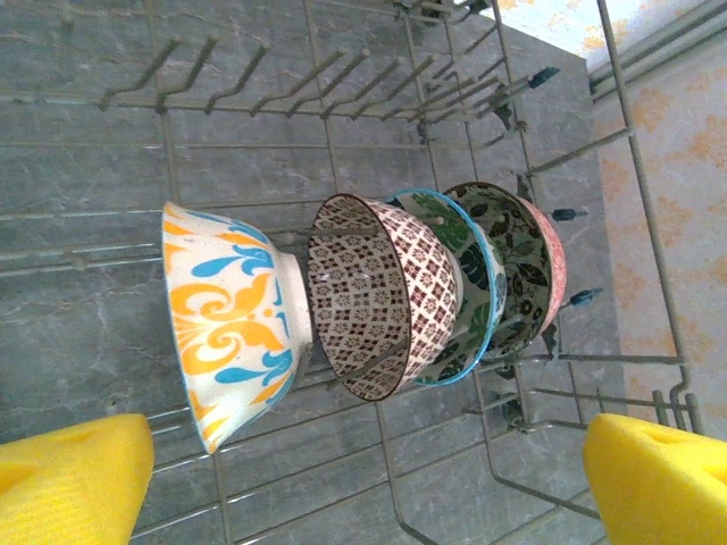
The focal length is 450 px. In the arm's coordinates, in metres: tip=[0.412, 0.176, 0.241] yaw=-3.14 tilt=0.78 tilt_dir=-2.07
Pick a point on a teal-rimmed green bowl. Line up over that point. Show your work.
Teal-rimmed green bowl: at (466, 284)
Spot straight below the gripper: (260, 399)
Offset right in the picture ≈ 0.112 m
Offset up in the picture ≈ 0.058 m
Picture right, in the arm's axes = (cos(yaw), sin(yaw)) = (cos(-3.14), sin(-3.14)) = (-1.000, -0.002)
Picture up, in the arm's axes = (-sin(yaw), cos(yaw)) = (0.002, -1.000)
Move = offset right × picture right + offset up × picture up = 0.112 × (-1.000, -0.002) + 0.058 × (0.002, -1.000) = (-0.112, -0.058) m
Goal = tip + move = (0.412, 0.176) + (-0.112, -0.058) = (0.300, 0.118) m
Distance to move = √((-0.112)² + (-0.058)²) = 0.126 m
Lined up to begin with (within 0.02 m)? 0.126 ≥ 0.02, so no
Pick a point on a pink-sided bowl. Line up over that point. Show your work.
Pink-sided bowl: at (557, 270)
Spot straight below the gripper: (260, 399)
Offset right in the picture ≈ 0.158 m
Offset up in the picture ≈ 0.066 m
Picture right, in the arm's axes = (cos(yaw), sin(yaw)) = (cos(-3.14), sin(-3.14)) = (-1.000, -0.002)
Picture up, in the arm's axes = (-sin(yaw), cos(yaw)) = (0.002, -1.000)
Move = offset right × picture right + offset up × picture up = 0.158 × (-1.000, -0.002) + 0.066 × (0.002, -1.000) = (-0.158, -0.066) m
Goal = tip + move = (0.412, 0.176) + (-0.158, -0.066) = (0.254, 0.110) m
Distance to move = √((-0.158)² + (-0.066)²) = 0.171 m
Lined up to begin with (within 0.02 m)? 0.171 ≥ 0.02, so no
